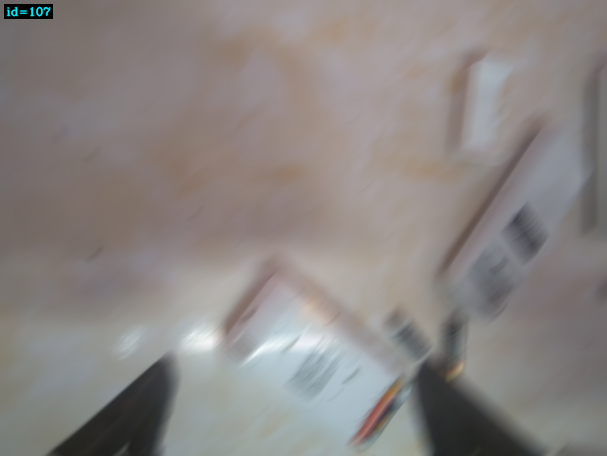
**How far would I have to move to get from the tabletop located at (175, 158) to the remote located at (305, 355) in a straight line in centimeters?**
11.8

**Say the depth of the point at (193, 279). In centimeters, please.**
12.9

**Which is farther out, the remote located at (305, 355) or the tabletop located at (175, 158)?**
remote

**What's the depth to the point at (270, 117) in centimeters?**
12.9

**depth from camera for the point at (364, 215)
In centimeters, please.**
15.7

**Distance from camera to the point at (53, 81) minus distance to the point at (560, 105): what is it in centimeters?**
-10.2

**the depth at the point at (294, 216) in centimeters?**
14.2

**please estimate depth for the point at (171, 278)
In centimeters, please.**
12.5

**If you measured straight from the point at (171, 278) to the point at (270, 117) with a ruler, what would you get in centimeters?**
9.1

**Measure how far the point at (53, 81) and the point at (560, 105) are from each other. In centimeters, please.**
31.3

